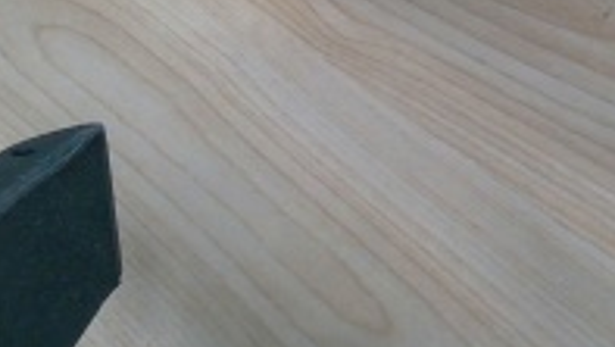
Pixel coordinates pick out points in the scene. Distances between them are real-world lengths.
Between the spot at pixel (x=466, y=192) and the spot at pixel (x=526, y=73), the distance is 6.5 centimeters.
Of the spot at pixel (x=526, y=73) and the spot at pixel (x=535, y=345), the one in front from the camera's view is the spot at pixel (x=535, y=345).
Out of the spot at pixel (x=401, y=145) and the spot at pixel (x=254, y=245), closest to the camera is the spot at pixel (x=254, y=245).
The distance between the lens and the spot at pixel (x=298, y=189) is 20.2 centimeters.
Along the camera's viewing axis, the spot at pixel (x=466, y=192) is 20.9 centimeters out.
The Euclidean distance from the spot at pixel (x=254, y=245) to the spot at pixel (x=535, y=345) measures 8.0 centimeters.
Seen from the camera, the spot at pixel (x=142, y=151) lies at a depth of 20.3 centimeters.
